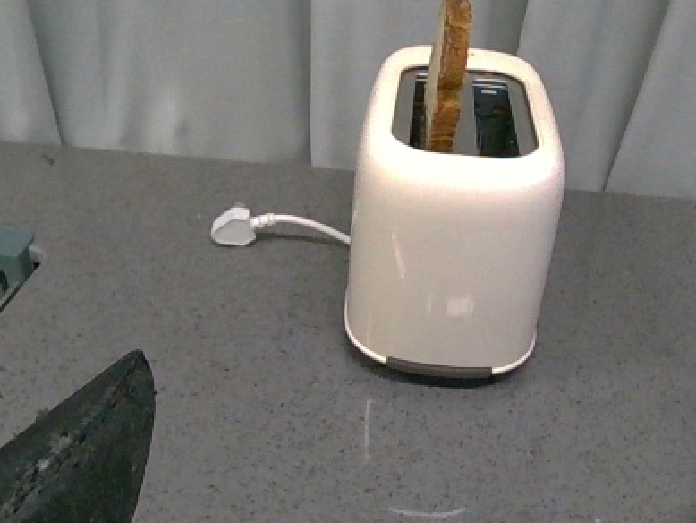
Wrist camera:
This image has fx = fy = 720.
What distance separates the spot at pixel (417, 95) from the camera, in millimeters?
~508 millimeters
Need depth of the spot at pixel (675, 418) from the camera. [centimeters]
~46.7 centimeters
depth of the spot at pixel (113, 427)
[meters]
~0.087 meters
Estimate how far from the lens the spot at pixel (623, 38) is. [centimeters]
~63.8 centimeters
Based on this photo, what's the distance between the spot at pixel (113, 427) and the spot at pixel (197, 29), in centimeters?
~66.1 centimeters
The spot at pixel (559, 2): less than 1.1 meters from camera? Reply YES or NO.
YES
